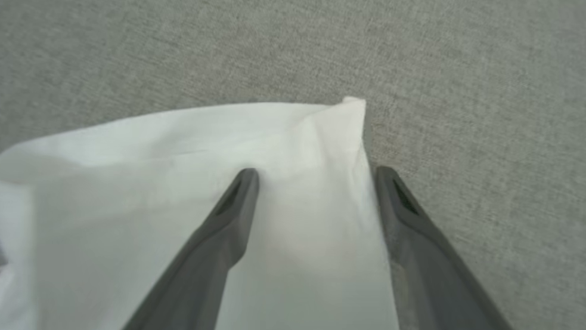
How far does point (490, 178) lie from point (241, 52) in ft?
0.39

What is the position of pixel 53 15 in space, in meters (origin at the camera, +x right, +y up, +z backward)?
(-0.099, 0.062, -0.119)

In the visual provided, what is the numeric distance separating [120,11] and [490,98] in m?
0.17

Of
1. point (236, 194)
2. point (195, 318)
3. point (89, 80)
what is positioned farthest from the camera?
point (89, 80)

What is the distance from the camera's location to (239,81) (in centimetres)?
11.9

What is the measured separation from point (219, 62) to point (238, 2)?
0.03 m

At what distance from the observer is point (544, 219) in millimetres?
120

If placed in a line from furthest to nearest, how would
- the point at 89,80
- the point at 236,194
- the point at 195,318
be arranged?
the point at 89,80
the point at 236,194
the point at 195,318

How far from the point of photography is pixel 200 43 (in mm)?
121

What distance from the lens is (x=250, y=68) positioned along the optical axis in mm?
120

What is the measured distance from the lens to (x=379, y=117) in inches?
4.76

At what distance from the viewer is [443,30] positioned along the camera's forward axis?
13.1cm

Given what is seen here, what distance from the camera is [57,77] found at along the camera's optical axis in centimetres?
11.5

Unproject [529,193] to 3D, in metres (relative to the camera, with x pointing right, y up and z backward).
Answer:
(0.101, -0.012, -0.121)

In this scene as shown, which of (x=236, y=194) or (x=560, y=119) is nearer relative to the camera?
(x=236, y=194)

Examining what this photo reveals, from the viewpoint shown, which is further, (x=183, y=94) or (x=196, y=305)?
(x=183, y=94)

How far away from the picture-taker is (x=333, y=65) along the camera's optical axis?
0.404 ft

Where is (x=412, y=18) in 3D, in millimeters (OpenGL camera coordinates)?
(56, 68, -131)

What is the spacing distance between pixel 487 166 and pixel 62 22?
0.616 ft

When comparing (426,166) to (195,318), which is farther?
(426,166)

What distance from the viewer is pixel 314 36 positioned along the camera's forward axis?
0.12 meters

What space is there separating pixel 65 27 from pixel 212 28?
0.196 ft

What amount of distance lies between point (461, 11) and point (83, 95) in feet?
0.56
